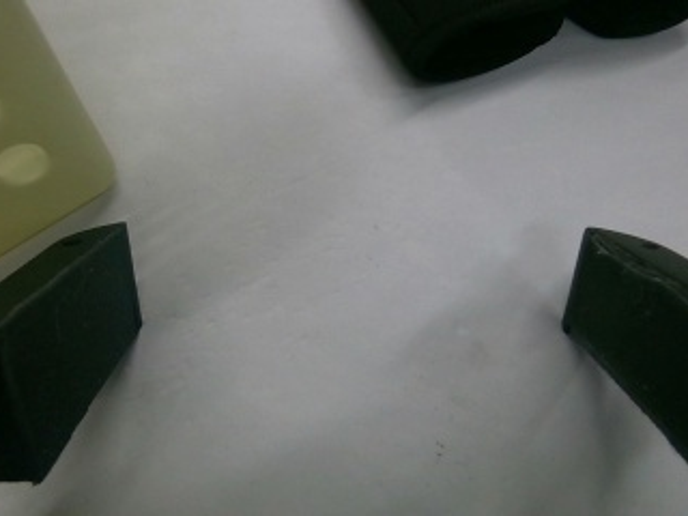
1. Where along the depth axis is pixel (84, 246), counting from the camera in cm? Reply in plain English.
That's 7.4 centimeters.
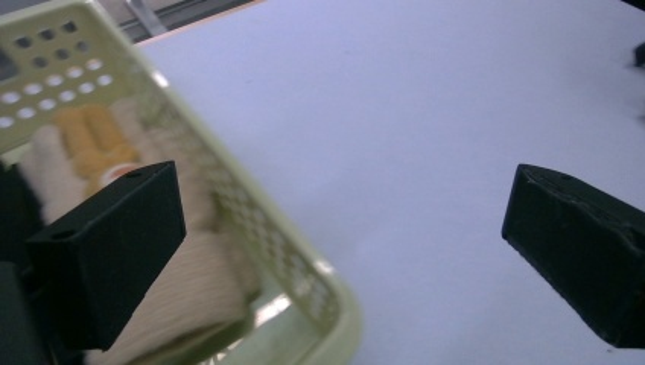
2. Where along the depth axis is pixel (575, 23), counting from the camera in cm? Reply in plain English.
That's 38.9 centimeters.
